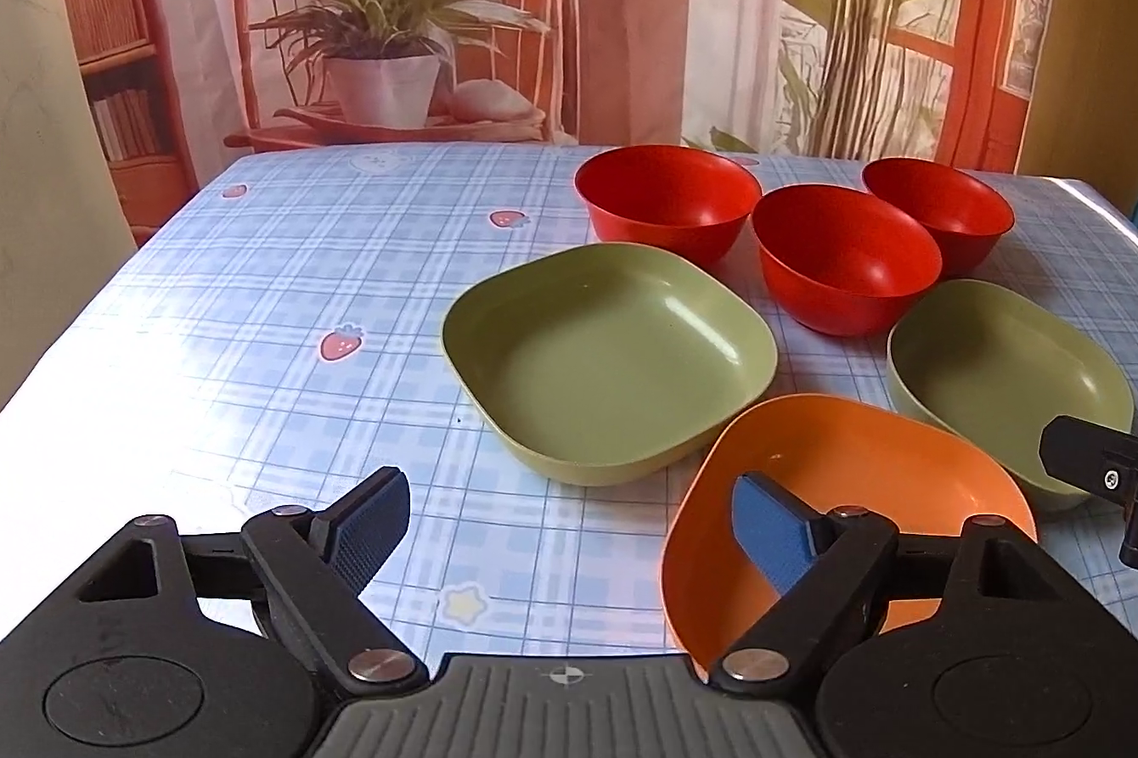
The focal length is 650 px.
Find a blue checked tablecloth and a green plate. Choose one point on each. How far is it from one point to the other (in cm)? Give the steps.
Blue checked tablecloth: pixel (283, 307), depth ≈ 38.5 cm
Green plate: pixel (610, 357), depth ≈ 32.7 cm
Gap across the image ≈ 20.4 cm
Depth gap = 38.5 - 32.7 = 5.8 cm
Distance = √(gap across the image² + depth gap²) = √(20.4² + 5.8²) = 21.2 cm
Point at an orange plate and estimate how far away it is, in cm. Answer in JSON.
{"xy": [844, 484], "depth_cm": 26.6}
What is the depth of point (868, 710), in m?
0.049
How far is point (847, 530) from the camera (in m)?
0.091
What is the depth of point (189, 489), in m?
0.275
